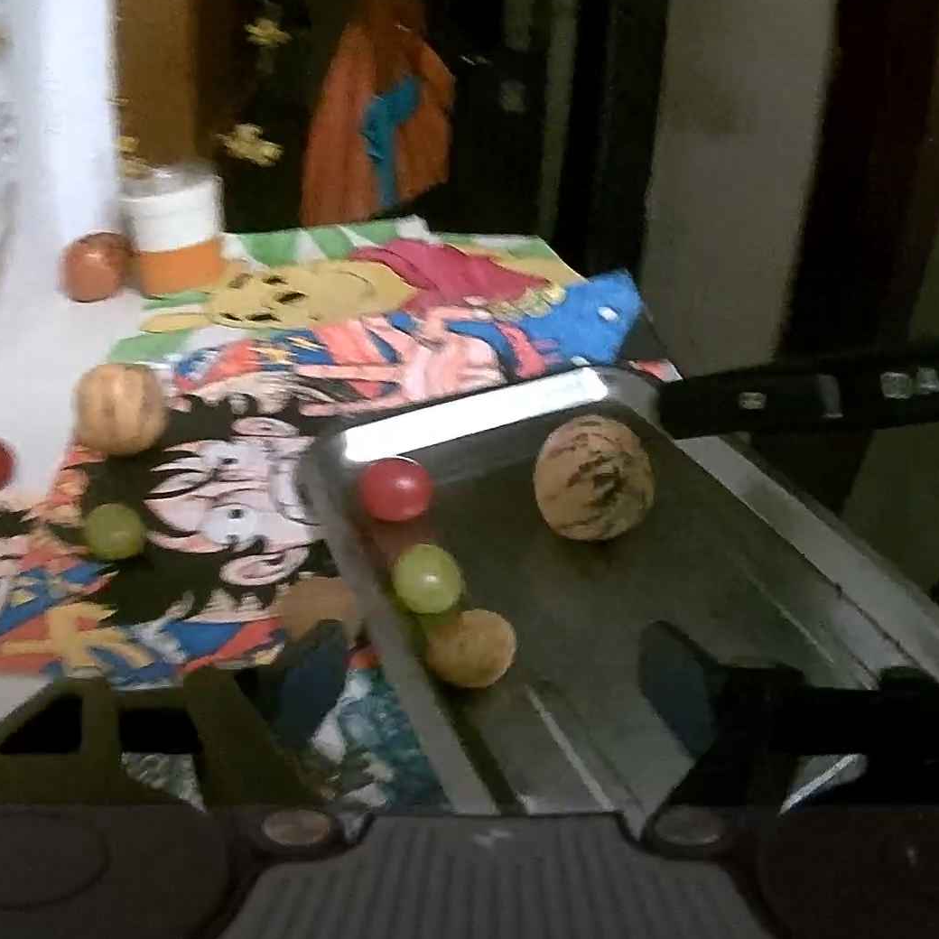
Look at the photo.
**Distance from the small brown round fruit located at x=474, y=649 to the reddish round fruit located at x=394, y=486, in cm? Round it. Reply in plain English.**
Somewhere around 9 centimeters.

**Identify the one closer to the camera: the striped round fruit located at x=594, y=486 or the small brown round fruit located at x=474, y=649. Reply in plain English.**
Closer: the small brown round fruit

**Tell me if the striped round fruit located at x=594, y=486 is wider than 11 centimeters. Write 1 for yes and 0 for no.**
0

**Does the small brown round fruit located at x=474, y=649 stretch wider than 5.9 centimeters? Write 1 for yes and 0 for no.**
0

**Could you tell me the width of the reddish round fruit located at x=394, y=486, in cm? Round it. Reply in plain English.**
My estimate is 3 centimeters.

